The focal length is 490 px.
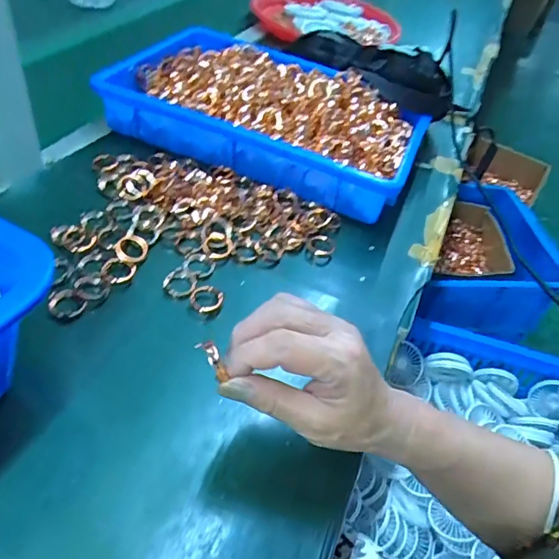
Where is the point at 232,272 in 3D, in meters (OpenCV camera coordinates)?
(-0.043, -0.006, 0.454)

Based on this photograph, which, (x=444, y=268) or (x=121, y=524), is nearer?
(x=121, y=524)

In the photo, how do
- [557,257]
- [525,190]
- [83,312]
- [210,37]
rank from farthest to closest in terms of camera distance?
1. [525,190]
2. [557,257]
3. [210,37]
4. [83,312]

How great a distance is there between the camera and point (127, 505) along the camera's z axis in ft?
1.02

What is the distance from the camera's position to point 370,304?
1.508ft

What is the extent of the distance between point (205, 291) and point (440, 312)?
0.90 metres

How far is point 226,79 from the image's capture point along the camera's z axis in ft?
1.92

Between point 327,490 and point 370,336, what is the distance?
5.65 inches

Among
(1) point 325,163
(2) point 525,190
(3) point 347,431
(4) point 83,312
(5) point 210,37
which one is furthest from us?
(2) point 525,190

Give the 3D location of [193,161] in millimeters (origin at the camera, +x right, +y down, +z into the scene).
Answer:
(-97, -134, 558)

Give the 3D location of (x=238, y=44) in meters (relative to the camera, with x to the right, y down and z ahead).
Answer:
(-0.053, -0.305, 0.641)

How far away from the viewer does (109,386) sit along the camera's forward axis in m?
0.37

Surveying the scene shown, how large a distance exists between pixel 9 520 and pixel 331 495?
0.657 feet

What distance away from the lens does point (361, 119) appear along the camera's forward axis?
606 millimetres

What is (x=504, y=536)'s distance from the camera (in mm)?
331

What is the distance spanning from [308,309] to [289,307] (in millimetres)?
13

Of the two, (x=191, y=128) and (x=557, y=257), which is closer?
(x=191, y=128)

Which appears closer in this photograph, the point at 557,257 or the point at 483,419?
the point at 483,419

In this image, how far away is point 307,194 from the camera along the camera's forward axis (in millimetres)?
538

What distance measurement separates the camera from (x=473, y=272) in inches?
51.29

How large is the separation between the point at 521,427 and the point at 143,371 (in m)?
0.74

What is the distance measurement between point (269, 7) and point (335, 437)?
82.3 cm

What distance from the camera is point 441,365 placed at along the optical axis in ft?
3.01
